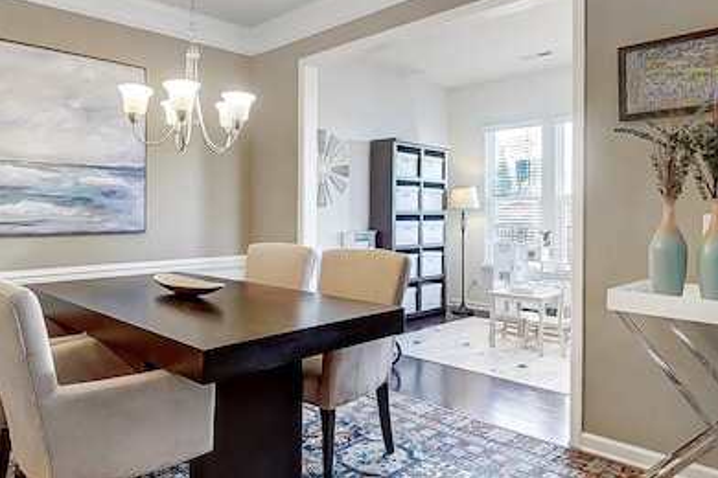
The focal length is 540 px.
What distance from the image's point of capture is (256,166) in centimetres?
462

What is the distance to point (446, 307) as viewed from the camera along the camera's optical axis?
6617 mm

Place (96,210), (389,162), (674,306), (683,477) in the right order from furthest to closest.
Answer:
(389,162) → (96,210) → (683,477) → (674,306)

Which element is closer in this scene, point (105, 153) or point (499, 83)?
point (105, 153)

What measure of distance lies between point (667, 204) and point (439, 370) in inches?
94.3

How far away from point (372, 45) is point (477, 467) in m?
2.73

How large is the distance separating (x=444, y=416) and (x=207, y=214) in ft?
8.00

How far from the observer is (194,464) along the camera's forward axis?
6.03 ft

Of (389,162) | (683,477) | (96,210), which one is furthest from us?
(389,162)

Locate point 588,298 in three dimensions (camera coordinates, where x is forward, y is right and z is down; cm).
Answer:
(275, 113, 29)

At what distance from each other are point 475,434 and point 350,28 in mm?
2810

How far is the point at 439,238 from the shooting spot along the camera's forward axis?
6488mm

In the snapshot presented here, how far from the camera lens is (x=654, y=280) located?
211 cm

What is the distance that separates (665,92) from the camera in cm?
246

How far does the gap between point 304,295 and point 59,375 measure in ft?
3.61

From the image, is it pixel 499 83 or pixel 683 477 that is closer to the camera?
pixel 683 477

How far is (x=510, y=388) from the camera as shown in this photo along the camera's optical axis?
375 centimetres

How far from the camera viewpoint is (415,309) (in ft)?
19.5

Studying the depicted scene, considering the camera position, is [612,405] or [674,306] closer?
[674,306]

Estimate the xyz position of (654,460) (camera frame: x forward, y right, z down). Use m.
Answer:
(2.55, 1.32, 1.00)

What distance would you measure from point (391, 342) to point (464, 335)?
118 inches

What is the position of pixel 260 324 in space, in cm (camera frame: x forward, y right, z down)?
(180, -34, 29)

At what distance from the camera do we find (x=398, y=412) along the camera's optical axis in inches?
127
